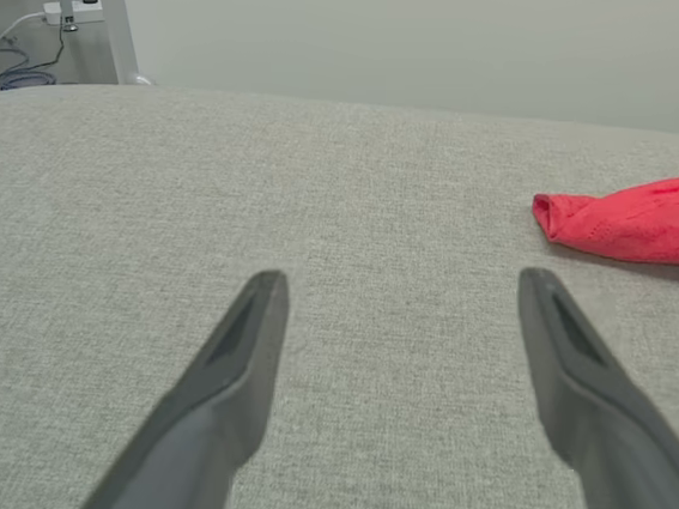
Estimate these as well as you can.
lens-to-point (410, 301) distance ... 249 millimetres.
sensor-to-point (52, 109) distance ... 403 millimetres.
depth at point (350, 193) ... 312 millimetres.
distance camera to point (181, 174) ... 327 millimetres.
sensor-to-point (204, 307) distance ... 246 millimetres.
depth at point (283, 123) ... 384 millimetres.
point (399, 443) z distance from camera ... 199 millimetres.
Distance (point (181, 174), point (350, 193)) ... 94 millimetres.
